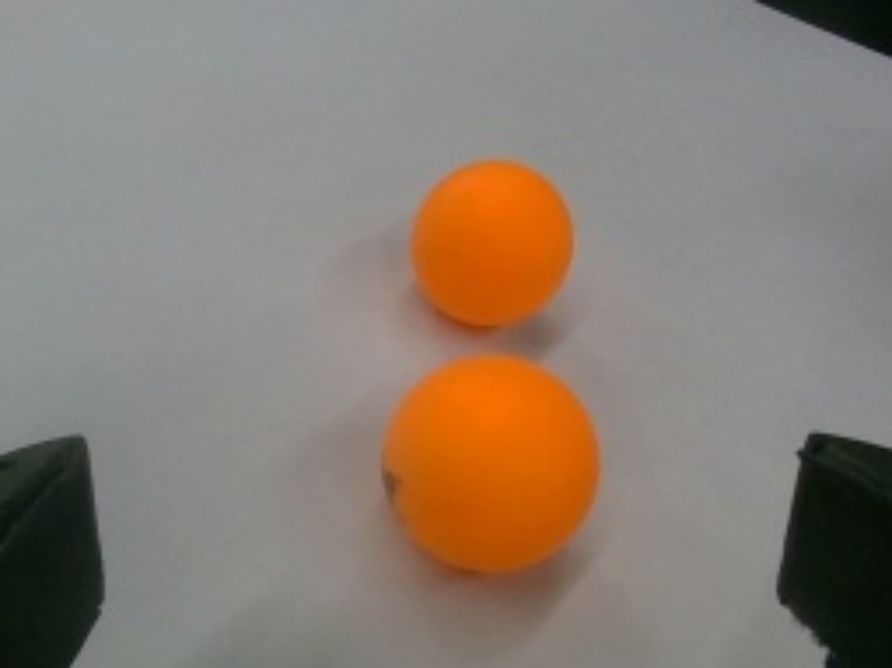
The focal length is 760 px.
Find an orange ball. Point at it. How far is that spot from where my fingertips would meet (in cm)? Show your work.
Where the fingertips would meet: pixel (425, 470), depth ≈ 11.4 cm
Orange ball: pixel (491, 438), depth ≈ 12.6 cm
Ahead = object depth − fingertip depth = 12.6 − 11.4 = 1.2 cm
Right of the fingertips ≈ 1.2 cm
Down from the fingertips ≈ -0.4 cm
Distance = √(ahead² + right² + down²) = √(1.2² + 1.2² + (-0.4)²) = 1.7 cm
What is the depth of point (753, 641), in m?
0.150
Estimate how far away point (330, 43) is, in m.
0.297
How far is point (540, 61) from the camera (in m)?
0.318
